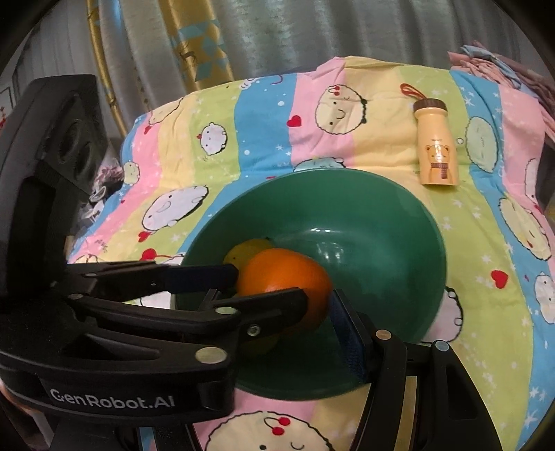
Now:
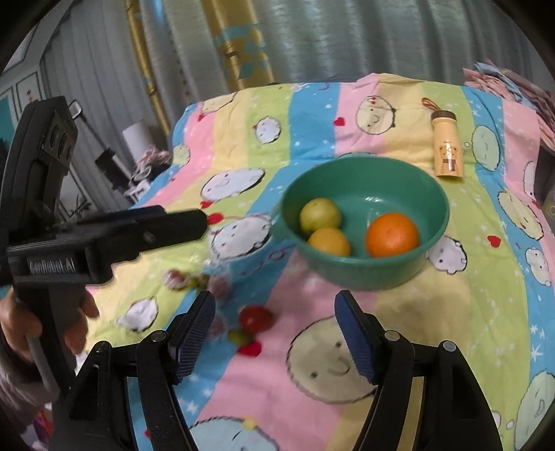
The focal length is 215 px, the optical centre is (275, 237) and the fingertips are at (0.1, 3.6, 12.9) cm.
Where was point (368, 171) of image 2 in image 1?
[323, 191]
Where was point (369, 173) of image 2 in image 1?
[325, 194]
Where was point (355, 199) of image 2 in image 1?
[307, 231]
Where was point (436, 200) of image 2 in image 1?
[421, 228]
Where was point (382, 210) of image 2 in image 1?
[346, 248]
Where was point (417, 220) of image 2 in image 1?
[395, 262]
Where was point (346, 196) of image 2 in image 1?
[294, 229]
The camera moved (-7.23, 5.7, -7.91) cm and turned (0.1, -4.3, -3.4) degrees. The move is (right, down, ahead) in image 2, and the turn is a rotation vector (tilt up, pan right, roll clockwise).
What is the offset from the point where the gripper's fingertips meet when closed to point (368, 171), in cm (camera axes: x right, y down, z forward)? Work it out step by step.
Same point in image 1: (323, 191)
Lens distortion: too large to triangulate
Depth by eye ≈ 29.6 cm
Right of the camera ≈ 14.3 cm
Down from the camera ≈ -10.2 cm
From the fingertips = (right, down, depth) − fingertips = (14.3, -10.2, 29.6) − (0.1, 3.6, 12.9) = (14.2, -13.8, 16.7) cm
Would the fingertips close on that exact spot? no
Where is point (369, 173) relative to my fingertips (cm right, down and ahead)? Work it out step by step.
Same point in image 1: (325, 194)
Lens distortion: too large to triangulate
Depth by eye ≈ 29.7 cm
Right of the camera ≈ 14.5 cm
Down from the camera ≈ -9.8 cm
From the fingertips = (right, down, depth) − fingertips = (14.5, -9.8, 29.7) − (0.1, 3.6, 12.9) = (14.4, -13.4, 16.8) cm
Would the fingertips close on that exact spot? no
